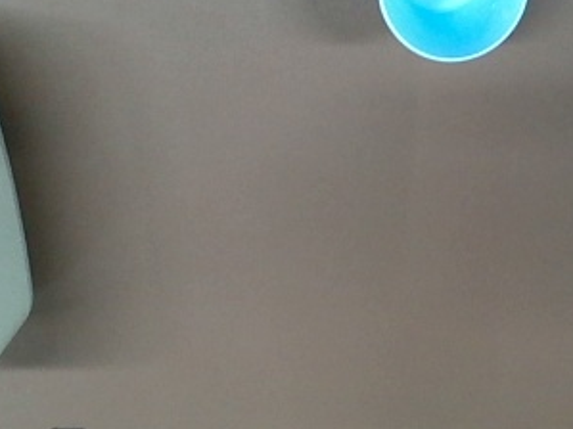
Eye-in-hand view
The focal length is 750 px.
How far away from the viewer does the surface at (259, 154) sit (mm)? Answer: 508 millimeters
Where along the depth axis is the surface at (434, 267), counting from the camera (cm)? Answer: 53.3 centimeters
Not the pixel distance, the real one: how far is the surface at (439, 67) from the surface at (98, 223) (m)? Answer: 0.262 meters
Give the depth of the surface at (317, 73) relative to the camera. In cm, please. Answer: 48.0 centimeters
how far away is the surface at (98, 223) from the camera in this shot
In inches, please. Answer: 21.4 inches
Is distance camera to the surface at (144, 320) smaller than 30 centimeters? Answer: no
